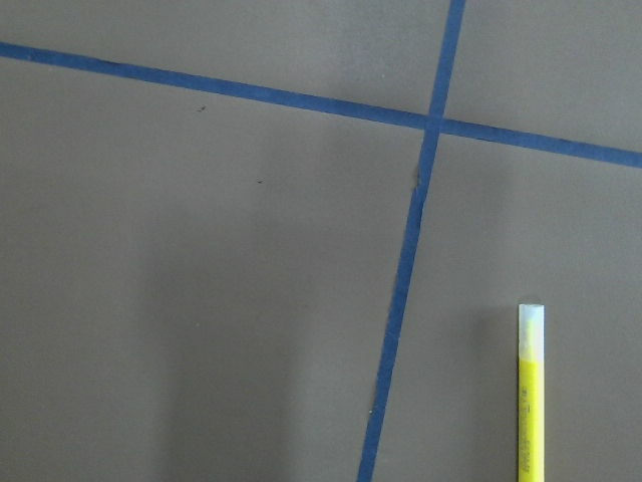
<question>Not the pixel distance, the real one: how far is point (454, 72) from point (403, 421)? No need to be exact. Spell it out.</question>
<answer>twenty-four centimetres</answer>
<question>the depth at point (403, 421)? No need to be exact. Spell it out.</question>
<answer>thirty-two centimetres</answer>
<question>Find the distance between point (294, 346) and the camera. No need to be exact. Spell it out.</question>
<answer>thirty-two centimetres</answer>
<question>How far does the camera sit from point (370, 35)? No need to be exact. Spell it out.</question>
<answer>thirty-two centimetres</answer>
